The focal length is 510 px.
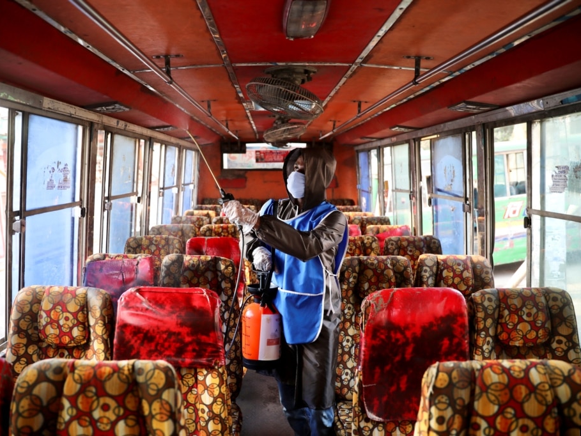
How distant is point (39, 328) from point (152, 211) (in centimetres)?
632

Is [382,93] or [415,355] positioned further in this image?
[382,93]

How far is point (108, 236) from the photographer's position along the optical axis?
5.82 meters

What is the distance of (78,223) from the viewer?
500 cm

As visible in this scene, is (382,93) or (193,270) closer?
(193,270)

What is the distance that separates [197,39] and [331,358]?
6.52 ft

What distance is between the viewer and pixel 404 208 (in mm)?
8807

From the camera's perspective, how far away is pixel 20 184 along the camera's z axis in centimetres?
371

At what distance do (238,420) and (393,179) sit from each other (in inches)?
282

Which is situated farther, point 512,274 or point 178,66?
point 512,274

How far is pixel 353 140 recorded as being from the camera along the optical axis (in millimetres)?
10270

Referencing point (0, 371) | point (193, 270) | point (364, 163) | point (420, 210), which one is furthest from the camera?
point (364, 163)

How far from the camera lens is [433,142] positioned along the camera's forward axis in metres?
6.93

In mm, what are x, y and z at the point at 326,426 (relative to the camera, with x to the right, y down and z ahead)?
(181, 1041, 2549)

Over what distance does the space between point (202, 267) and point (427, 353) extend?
5.09 ft

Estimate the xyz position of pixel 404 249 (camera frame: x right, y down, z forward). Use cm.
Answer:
(105, 28, 471)

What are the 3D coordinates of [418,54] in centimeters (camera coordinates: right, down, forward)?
(84, -108, 337)

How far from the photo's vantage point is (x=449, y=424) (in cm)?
123

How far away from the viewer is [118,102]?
4230 mm

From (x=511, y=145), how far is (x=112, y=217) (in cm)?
475

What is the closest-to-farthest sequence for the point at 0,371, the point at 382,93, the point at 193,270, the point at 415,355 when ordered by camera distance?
1. the point at 0,371
2. the point at 415,355
3. the point at 193,270
4. the point at 382,93

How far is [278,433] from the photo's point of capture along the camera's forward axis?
324 cm

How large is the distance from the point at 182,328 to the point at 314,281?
0.70 metres
